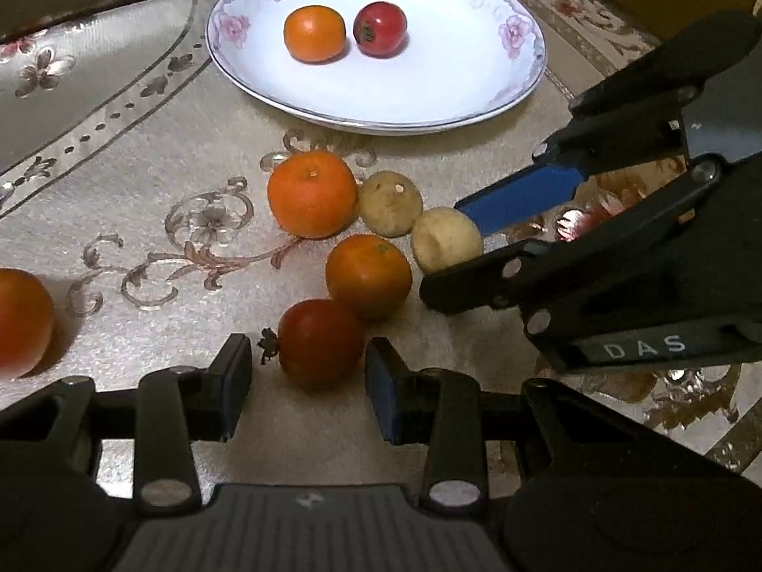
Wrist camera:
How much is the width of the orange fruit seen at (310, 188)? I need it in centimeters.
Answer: 3.4 centimeters
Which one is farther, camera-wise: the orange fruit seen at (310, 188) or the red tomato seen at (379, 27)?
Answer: The red tomato
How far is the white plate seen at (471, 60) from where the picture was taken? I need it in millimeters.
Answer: 255 millimeters
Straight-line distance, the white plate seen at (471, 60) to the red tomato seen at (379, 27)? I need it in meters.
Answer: 0.057 meters
